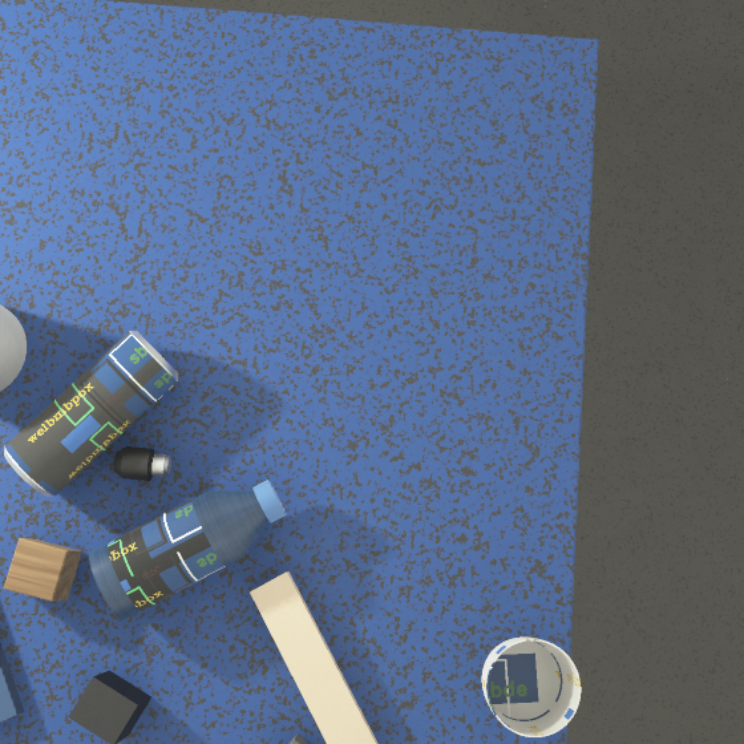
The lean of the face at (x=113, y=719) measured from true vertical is 90°.
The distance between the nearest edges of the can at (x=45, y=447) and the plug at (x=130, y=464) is 0.007 meters.
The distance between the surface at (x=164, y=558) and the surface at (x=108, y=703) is 0.107 meters.
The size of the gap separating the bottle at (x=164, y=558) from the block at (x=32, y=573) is 0.015 meters.
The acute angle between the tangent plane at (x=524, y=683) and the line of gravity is 90°.
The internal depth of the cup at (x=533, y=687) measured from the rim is 0.055 meters.
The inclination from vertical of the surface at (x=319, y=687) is 90°.
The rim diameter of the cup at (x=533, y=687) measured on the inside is 0.063 meters.
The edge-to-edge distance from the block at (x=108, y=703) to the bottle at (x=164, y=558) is 0.041 meters.
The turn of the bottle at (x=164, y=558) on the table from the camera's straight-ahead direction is 62°.
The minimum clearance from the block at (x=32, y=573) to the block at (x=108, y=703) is 0.062 meters.
